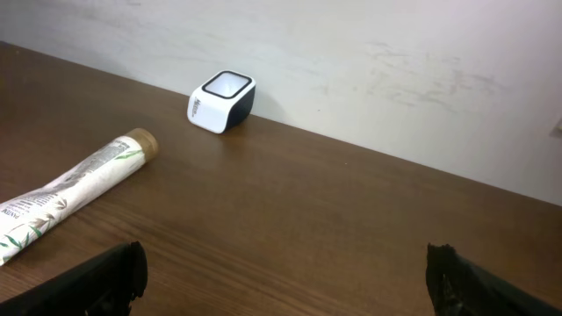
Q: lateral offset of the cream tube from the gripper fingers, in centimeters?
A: left by 23.2 cm
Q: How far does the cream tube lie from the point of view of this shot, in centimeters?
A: 26.9 cm
